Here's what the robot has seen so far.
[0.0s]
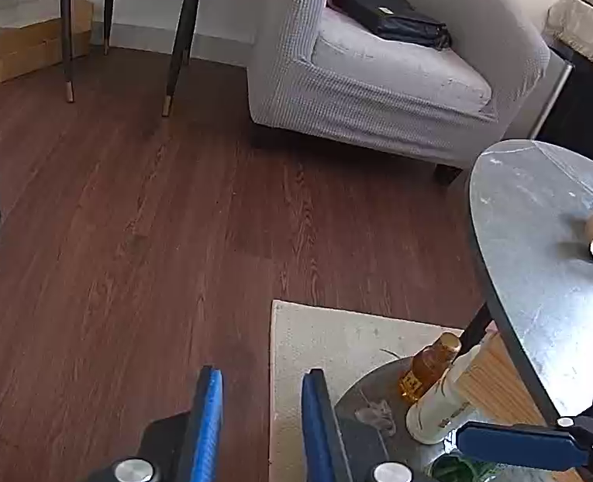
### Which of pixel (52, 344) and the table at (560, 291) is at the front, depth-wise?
The table at (560, 291).

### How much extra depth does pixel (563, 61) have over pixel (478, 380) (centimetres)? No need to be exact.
~101 centimetres.

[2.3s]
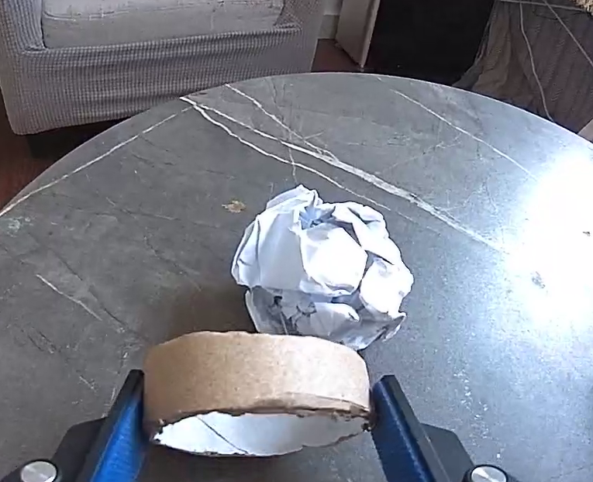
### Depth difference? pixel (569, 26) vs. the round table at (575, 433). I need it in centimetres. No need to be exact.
~105 centimetres.

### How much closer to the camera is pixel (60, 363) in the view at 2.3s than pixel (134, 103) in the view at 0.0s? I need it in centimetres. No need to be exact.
117 centimetres.

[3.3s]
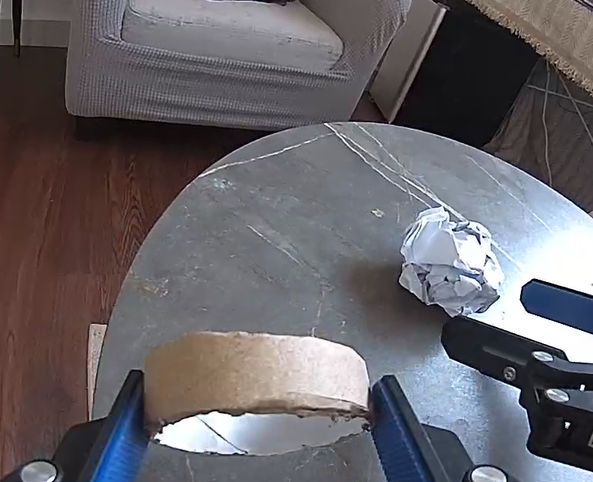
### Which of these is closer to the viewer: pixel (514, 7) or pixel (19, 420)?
Pixel (19, 420).

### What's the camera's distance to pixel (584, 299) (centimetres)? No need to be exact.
~20 centimetres.

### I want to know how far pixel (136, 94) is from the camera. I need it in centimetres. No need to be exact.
~93 centimetres.

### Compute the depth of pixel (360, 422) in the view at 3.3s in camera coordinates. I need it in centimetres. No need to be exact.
~11 centimetres.

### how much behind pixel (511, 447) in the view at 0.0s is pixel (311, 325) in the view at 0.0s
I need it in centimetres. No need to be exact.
~70 centimetres.

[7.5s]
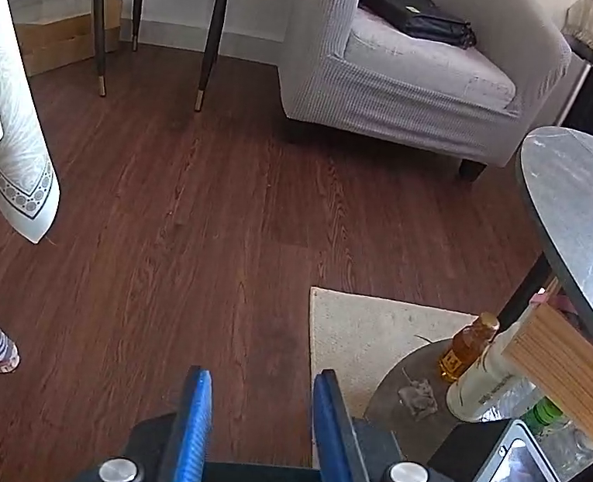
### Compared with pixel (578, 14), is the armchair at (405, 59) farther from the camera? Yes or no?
No.

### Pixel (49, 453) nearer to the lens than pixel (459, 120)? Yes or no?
Yes.

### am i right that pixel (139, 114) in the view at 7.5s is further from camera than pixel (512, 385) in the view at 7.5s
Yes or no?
Yes.

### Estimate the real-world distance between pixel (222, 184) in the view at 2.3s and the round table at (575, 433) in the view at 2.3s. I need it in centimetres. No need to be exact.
~17 centimetres.

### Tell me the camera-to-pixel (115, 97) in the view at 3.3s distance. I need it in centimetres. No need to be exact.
~92 centimetres.

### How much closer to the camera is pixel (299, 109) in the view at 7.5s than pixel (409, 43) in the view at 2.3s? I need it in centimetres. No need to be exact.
27 centimetres.

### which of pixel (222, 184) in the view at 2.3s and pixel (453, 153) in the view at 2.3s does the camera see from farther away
Pixel (453, 153) in the view at 2.3s.

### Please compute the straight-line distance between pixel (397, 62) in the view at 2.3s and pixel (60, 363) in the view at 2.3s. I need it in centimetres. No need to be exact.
~155 centimetres.

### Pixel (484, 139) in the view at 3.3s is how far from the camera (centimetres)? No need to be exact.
~172 centimetres.

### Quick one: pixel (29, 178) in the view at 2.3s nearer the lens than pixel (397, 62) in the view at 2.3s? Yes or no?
Yes.

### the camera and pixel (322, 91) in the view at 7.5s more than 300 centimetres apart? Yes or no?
No.

